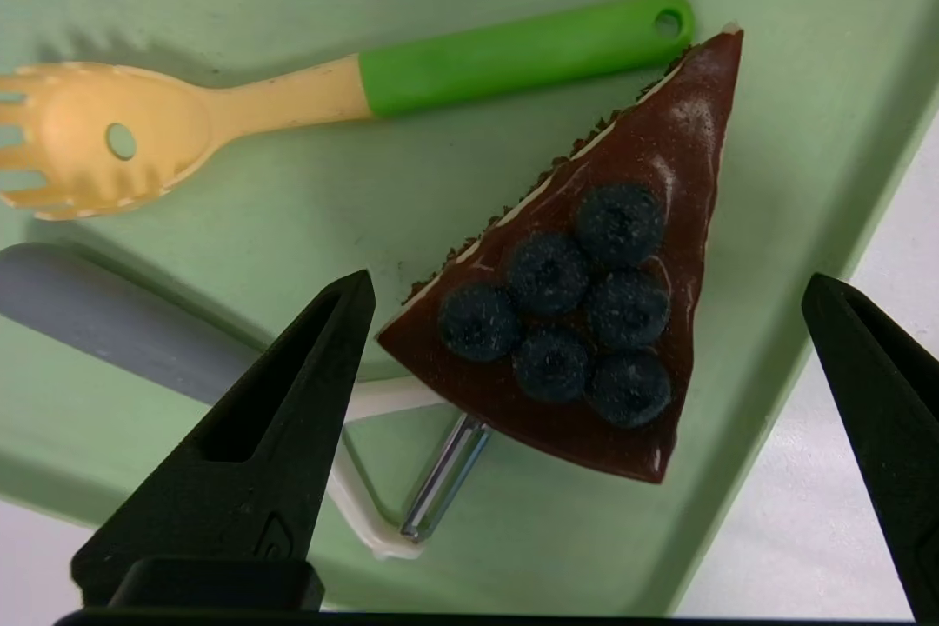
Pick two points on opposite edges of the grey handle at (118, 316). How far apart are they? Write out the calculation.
Real size: about 2.2 cm
Opposite edges: (100, 358), (133, 284)
Size in pixels = sqrt((133 - 100)^2 + (358 - 284)^2) = 81 px
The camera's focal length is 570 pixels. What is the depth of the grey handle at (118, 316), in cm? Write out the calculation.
Distance from the camera = focal length * real size / size in pixels = 570 * 2.2 / 81 = 15.5 cm
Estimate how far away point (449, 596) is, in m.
0.19
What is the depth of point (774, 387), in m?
0.16
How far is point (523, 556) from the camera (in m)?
0.18
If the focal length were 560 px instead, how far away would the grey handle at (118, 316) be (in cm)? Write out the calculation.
Distance from the camera = focal length * real size / size in pixels = 560 * 2.2 / 81 = 15.2 cm
